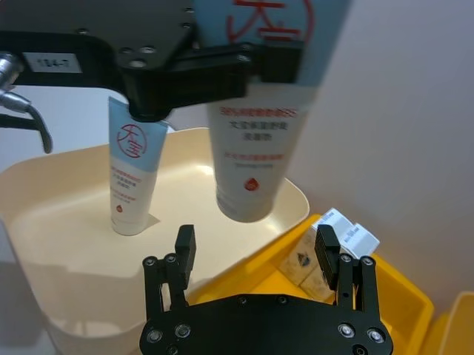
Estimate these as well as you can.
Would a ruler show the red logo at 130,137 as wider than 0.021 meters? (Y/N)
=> Y
